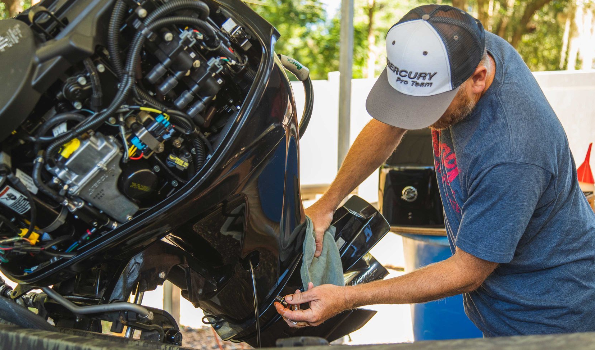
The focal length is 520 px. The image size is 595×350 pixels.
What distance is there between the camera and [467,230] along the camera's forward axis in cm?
153

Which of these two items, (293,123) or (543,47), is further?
(543,47)

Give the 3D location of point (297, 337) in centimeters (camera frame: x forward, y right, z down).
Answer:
(109, 0, 34)

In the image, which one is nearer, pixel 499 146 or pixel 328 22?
pixel 499 146

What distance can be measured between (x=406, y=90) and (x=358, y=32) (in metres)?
16.3

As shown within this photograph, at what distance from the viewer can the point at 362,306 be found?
1.79m

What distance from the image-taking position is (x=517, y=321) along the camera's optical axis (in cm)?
172

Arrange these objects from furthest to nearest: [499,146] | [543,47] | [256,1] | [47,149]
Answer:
1. [543,47]
2. [256,1]
3. [499,146]
4. [47,149]

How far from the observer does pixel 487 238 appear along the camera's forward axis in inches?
58.8

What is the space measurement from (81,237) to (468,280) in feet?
3.64

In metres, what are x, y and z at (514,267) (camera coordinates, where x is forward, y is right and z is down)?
(1.68, 0.70, 0.30)

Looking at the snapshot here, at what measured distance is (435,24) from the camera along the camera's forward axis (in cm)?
151

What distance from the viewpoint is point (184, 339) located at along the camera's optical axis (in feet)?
10.8

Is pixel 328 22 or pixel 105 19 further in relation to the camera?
pixel 328 22

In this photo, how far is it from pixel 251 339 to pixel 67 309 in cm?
61

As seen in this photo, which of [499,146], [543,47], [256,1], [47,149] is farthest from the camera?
[543,47]

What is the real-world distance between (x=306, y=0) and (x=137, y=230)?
52.2ft

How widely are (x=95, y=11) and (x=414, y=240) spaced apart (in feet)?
7.00

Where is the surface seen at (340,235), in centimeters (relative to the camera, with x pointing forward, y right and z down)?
(194, 16, 22)

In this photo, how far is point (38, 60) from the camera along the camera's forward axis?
3.68 ft

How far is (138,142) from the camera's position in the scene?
125 cm

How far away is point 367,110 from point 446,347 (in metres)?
0.91

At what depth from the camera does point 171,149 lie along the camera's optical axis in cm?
134
